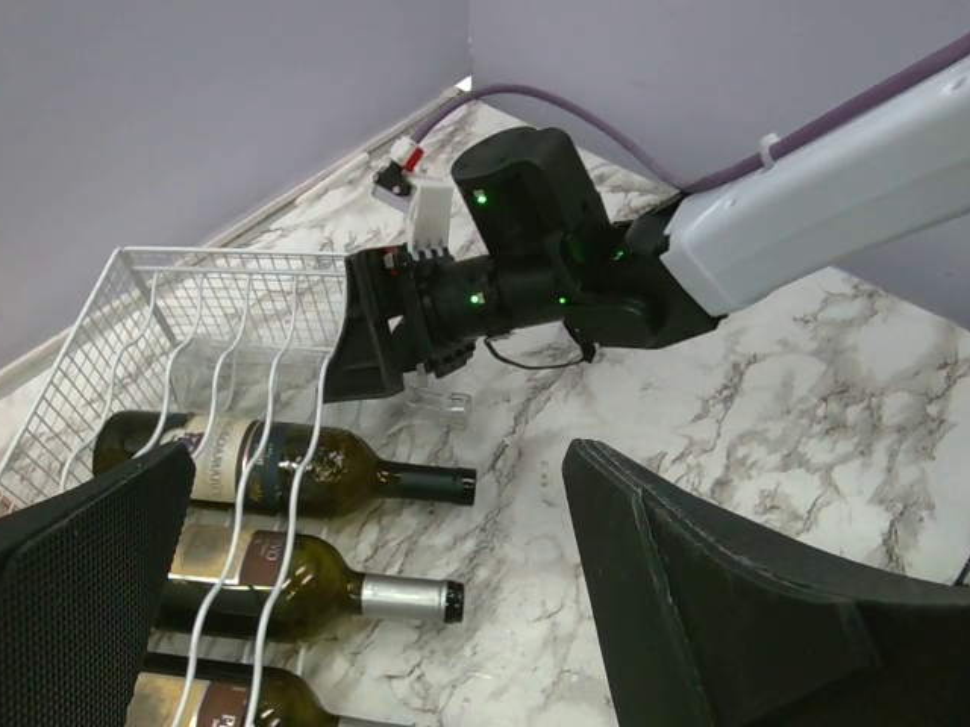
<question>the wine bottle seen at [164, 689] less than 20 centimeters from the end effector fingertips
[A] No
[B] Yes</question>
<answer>A</answer>
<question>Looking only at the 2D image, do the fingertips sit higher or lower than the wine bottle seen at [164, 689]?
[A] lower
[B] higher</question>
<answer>B</answer>
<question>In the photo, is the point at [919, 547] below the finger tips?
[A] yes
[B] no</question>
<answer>A</answer>
